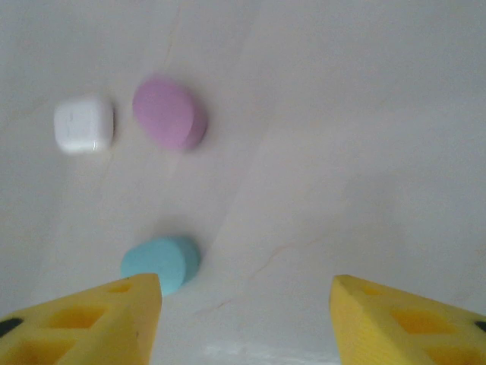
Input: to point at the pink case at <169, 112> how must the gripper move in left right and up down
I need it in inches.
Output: left 2.1 inches, up 0.9 inches
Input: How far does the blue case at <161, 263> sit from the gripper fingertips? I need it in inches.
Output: 5.3 inches
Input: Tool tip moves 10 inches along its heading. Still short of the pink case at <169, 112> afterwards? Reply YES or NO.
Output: NO
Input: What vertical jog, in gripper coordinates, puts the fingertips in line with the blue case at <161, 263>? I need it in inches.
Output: down 3.0 inches
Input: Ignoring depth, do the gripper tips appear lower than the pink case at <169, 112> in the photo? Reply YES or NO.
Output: YES
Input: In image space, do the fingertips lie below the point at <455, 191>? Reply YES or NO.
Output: YES
